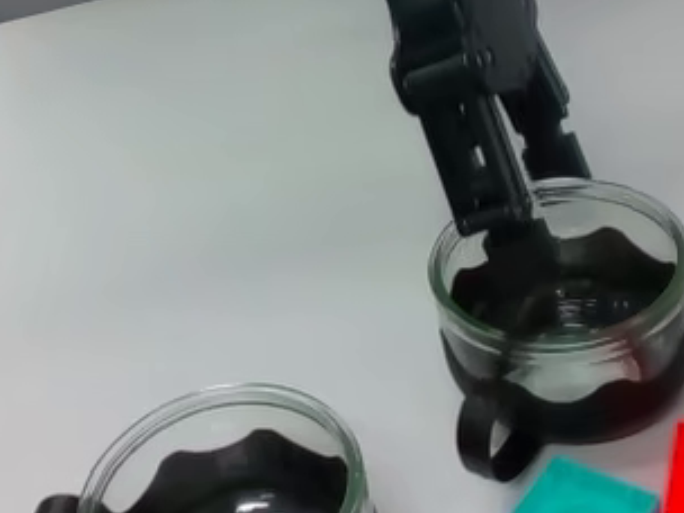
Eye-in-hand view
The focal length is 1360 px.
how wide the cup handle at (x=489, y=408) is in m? 0.020m
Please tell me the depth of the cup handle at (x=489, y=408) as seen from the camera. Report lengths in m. 0.375m
